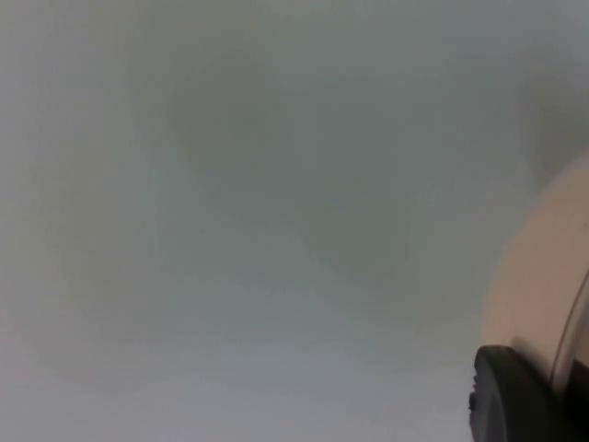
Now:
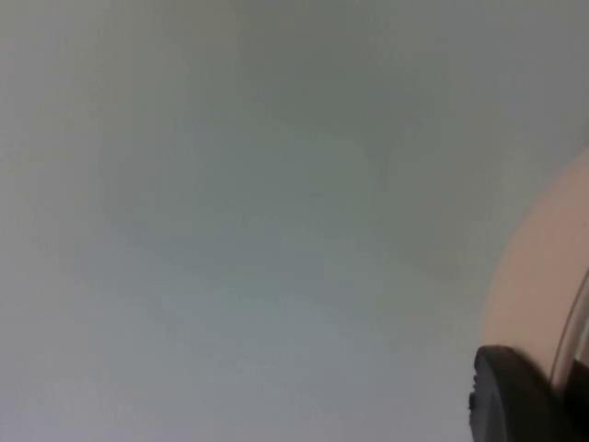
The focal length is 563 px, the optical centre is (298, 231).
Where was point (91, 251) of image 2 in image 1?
[95, 413]
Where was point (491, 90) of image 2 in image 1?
[366, 145]
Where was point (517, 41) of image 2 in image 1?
[369, 98]
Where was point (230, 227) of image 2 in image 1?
[203, 344]
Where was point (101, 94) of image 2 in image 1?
[54, 277]
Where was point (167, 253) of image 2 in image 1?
[159, 388]
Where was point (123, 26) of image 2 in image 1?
[51, 215]
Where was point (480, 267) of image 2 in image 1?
[425, 292]
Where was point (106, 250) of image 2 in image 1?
[107, 406]
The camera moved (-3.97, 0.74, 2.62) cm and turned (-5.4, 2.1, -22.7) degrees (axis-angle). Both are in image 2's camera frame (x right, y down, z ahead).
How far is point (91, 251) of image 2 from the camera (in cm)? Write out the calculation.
In image 1: (95, 413)
Lens distortion: small
Corrected for the turn = (95, 413) rotated by (5.4, -2.1, 22.7) degrees = (31, 265)
Disparity in x = 31 - 91 = -60 px
Pixels from centre = 31 - 298 = -267 px
Depth = (focal length * move right - pixels from centre * move ahead) / disparity = (563 * (-3.97) - (-267) * 2.62) / (-60) = (-2235.11 - (-699.54)) / (-60) = -1535.57 / (-60) = 25.6 cm
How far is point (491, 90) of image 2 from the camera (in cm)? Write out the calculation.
In image 1: (366, 145)
Lens distortion: small
Corrected for the turn = (366, 145) rotated by (5.4, -2.1, 22.7) degrees = (385, 121)
Disparity in x = 385 - 491 = -106 px
Pixels from centre = 385 - 298 = 87 px
Depth = (focal length * move right - pixels from centre * move ahead) / disparity = (563 * (-3.97) - 87 * 2.62) / (-106) = (-2235.11 - 227.94) / (-106) = -2463.05 / (-106) = 23.2 cm
